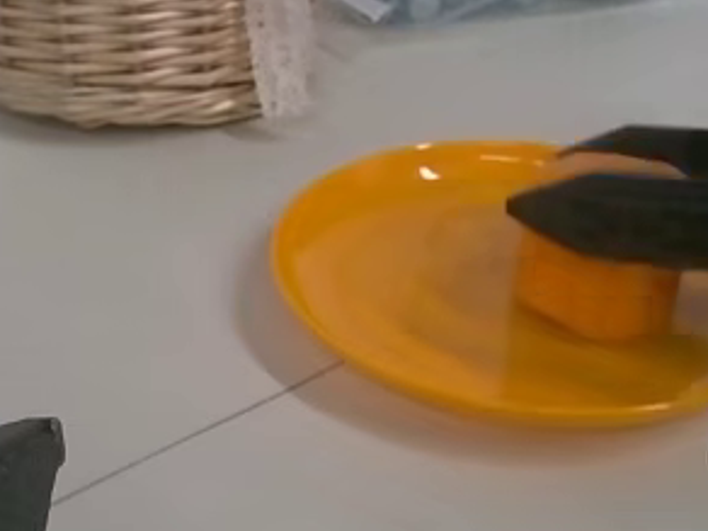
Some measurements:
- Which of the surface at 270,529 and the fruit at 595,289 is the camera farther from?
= fruit at 595,289
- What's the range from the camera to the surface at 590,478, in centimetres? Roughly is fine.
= 28
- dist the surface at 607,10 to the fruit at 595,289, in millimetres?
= 424
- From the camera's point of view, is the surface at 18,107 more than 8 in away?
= Yes
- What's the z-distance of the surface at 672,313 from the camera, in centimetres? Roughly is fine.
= 34
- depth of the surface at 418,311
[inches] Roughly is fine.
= 14
